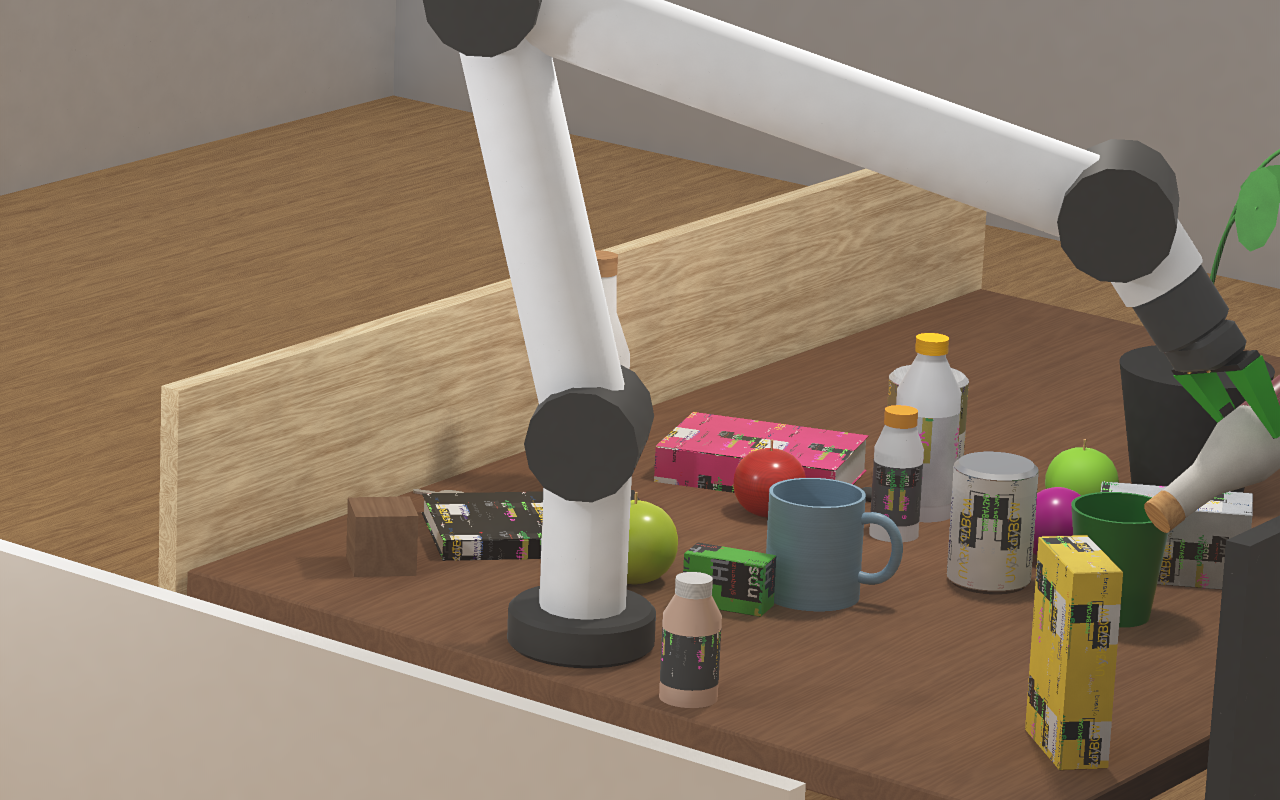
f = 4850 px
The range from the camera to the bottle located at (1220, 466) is 3.90 m.
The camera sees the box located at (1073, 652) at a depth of 3.80 m.
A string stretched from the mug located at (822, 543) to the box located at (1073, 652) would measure 0.40 m.
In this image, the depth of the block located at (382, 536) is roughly 4.20 m.
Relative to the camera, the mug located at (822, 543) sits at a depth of 4.15 m.
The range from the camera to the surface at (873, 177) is 4.99 m.
